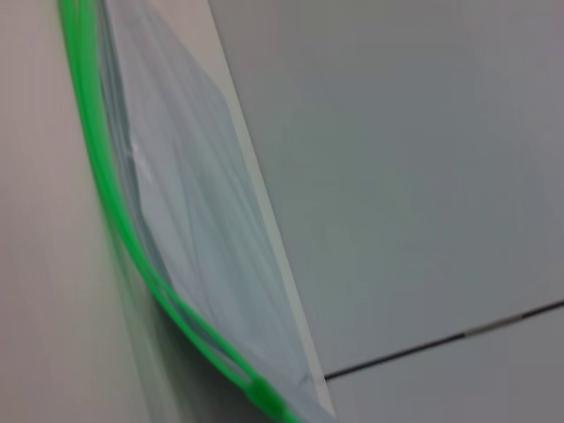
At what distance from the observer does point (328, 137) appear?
0.443m

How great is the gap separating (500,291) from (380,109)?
0.169m

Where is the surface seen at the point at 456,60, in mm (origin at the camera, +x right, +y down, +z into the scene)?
(135, -123, 432)

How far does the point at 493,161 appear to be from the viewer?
0.415m

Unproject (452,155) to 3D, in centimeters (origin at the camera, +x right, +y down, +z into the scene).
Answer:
(12.9, -4.5, 42.2)

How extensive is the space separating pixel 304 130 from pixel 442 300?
0.577 ft

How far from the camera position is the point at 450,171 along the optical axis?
0.420 m

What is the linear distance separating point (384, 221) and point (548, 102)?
155 mm

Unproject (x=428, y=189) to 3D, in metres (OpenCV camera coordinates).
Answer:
(0.111, -0.018, 0.421)

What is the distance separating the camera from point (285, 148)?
1.476 feet

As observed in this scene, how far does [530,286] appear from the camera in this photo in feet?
1.316

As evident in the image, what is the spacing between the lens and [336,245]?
431mm

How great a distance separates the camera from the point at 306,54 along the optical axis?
18.20 inches

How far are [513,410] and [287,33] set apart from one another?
0.352m

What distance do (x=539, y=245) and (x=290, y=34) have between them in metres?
0.268

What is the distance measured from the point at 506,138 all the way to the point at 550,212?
6.5 centimetres

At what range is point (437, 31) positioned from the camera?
1.442 ft

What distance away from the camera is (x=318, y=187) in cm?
43.8
